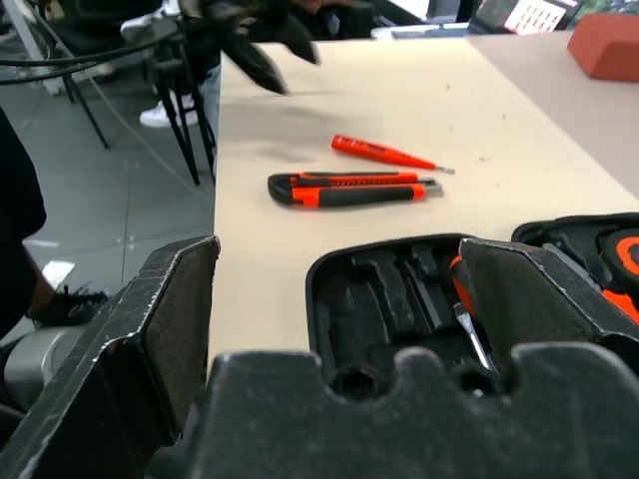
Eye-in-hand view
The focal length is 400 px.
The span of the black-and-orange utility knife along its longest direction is 153 millimeters.
